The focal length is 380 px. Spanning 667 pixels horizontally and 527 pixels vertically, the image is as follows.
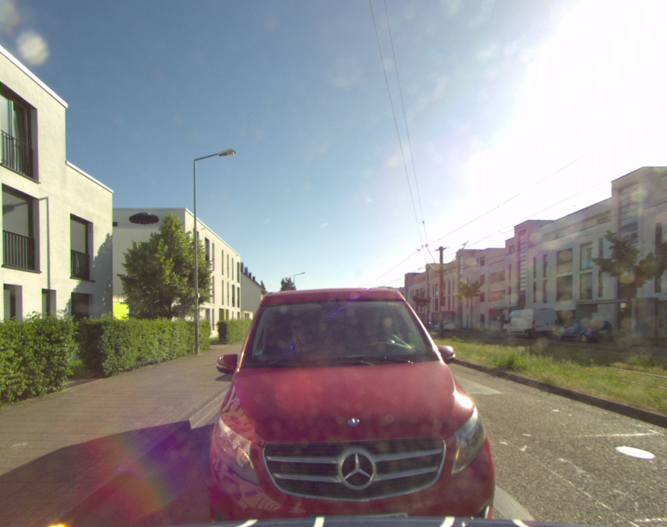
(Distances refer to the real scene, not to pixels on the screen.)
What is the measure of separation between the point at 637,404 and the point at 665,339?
86.5 feet

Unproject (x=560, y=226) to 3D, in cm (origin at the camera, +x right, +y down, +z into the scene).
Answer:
(2447, -362, 4372)

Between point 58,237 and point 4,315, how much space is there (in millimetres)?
3378

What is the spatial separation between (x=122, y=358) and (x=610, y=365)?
1489 cm

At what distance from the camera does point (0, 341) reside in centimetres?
596

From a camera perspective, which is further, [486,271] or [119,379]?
[486,271]

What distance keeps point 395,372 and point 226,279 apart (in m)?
36.3

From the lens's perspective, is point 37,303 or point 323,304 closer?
point 323,304

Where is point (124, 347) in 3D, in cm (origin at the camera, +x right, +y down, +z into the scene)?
(-566, 228, 992)

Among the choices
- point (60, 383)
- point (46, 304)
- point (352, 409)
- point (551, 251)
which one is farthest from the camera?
point (551, 251)

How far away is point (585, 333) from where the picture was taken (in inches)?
996

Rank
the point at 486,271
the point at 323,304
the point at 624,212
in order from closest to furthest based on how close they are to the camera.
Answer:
the point at 323,304
the point at 624,212
the point at 486,271

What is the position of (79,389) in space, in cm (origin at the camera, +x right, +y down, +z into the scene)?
(-582, 285, 821)

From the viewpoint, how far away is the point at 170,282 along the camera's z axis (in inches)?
637

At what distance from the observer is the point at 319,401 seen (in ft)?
8.08

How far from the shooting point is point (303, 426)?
2.17 m

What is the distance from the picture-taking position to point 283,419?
2279 millimetres

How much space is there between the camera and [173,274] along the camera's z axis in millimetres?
17117

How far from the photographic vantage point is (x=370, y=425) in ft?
7.14

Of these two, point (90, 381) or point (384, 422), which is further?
point (90, 381)

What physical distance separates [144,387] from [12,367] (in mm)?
2864

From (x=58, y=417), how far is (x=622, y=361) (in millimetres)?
17149

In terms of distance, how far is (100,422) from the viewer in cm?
564
